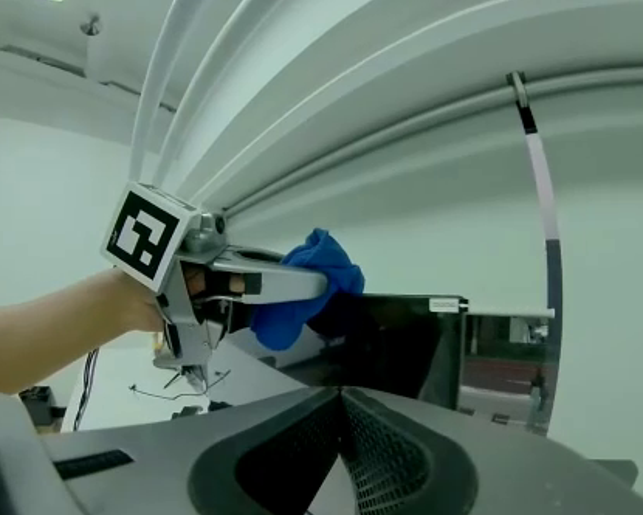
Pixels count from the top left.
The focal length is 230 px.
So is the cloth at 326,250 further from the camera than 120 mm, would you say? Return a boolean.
true

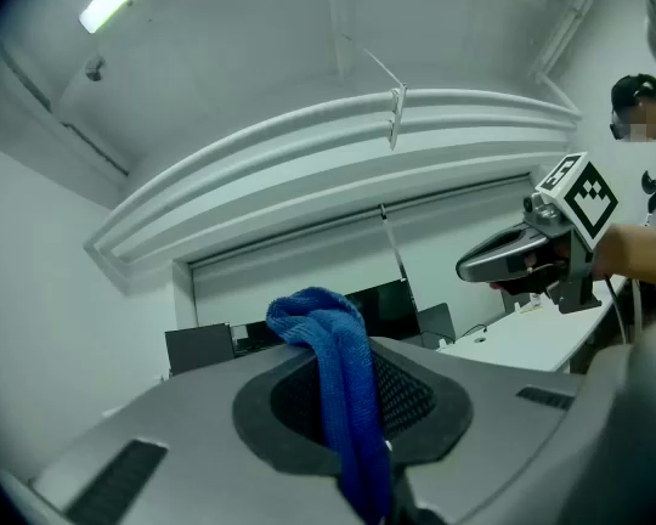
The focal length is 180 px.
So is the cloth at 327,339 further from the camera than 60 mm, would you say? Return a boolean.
true

